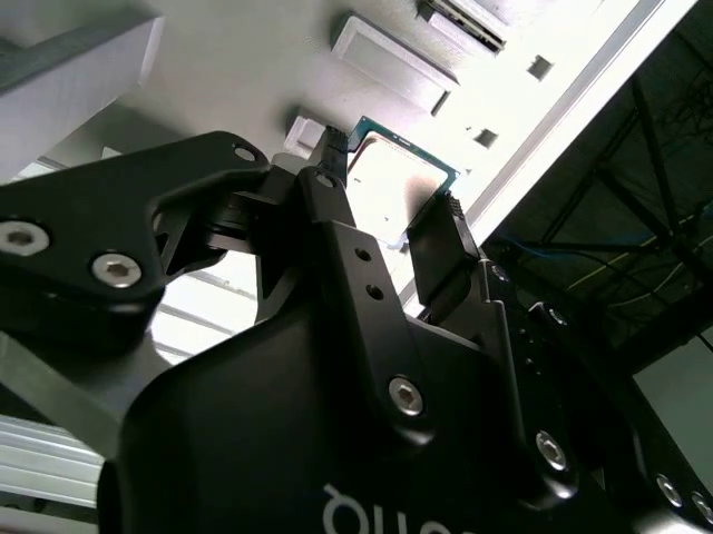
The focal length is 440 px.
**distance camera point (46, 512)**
Maybe 896 mm.

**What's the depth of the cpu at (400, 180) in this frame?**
I'd say 151 mm.

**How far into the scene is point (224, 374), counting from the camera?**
That's 65 mm.

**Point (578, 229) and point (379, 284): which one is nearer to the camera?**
Closer: point (379, 284)

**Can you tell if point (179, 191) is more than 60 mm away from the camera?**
yes

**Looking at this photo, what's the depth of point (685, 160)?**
It's 1148 mm away.

